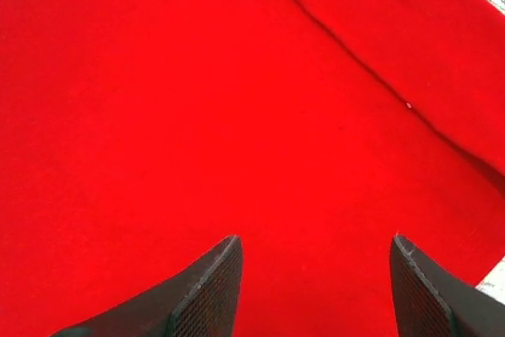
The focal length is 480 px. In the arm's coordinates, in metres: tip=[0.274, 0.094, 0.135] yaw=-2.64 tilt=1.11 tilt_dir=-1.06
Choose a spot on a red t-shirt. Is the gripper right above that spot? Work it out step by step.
Red t-shirt: pixel (171, 70)
Spot straight below the gripper: (322, 270)
Error right in the picture: about -0.093 m
Error up in the picture: about 0.121 m
Picture right, in the arm's axes = (cos(yaw), sin(yaw)) = (cos(-2.64), sin(-2.64)) = (-0.877, -0.481)
Picture up, in the arm's axes = (-sin(yaw), cos(yaw)) = (0.481, -0.877)
Move = error right * picture right + error up * picture up = -0.093 * (-0.877, -0.481) + 0.121 * (0.481, -0.877) = (0.140, -0.061) m
Target = tip + move = (0.274, 0.094) + (0.140, -0.061) = (0.414, 0.033) m
Distance to move = sqrt(0.140^2 + (-0.061)^2) = 0.153 m
Lined up (within 0.02 m)? 0.153 >= 0.02, so no
